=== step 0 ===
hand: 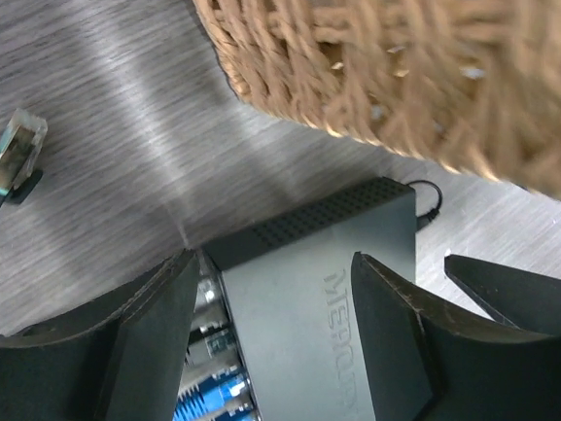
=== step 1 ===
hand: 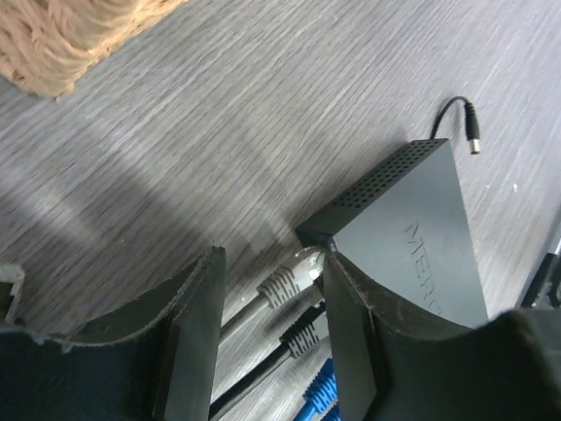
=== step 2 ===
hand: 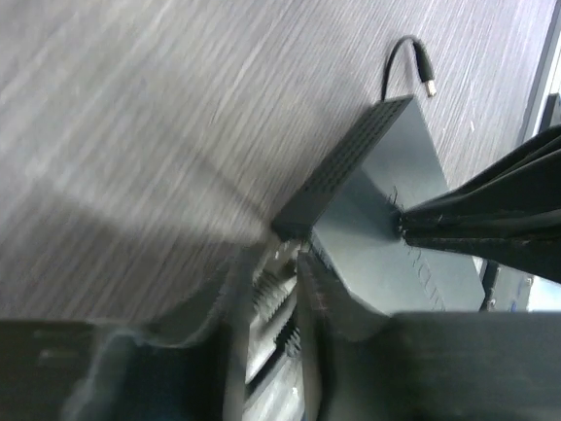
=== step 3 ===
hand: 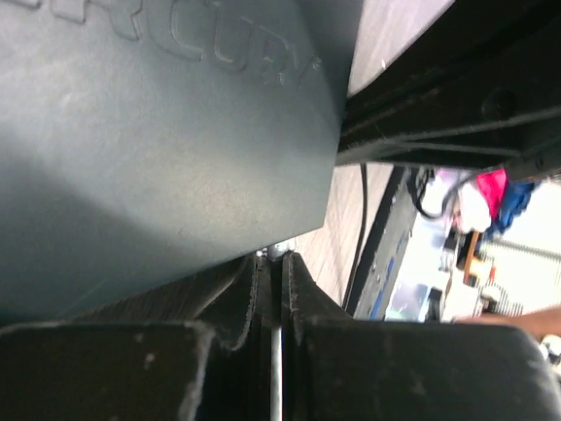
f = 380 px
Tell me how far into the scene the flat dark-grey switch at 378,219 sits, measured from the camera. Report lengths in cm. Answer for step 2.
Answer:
The flat dark-grey switch at 378,219 sits about 17.5 cm away.
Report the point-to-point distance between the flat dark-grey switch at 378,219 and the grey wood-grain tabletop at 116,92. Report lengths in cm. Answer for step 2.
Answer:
I get 11.9 cm.
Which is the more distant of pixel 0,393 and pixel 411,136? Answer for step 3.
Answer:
Pixel 411,136, I'd say.
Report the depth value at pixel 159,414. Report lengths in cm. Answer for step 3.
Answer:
Approximately 2.9 cm.
